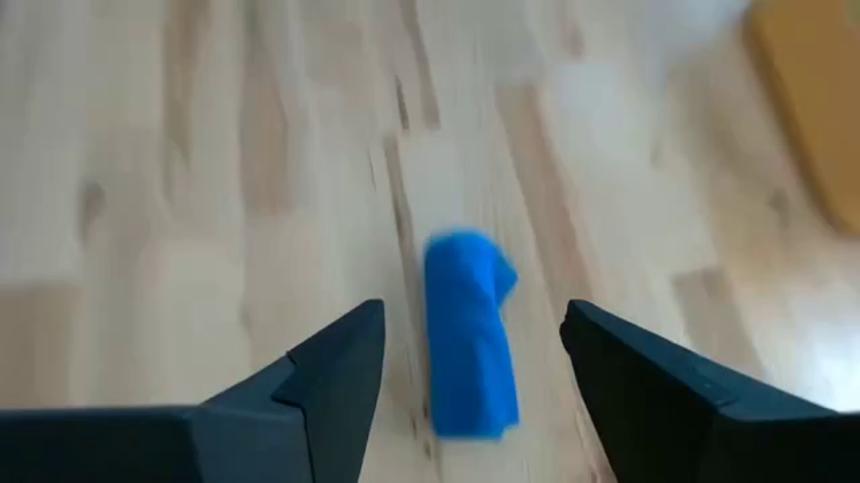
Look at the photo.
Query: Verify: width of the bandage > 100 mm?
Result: No
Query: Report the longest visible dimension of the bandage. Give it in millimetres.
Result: 109
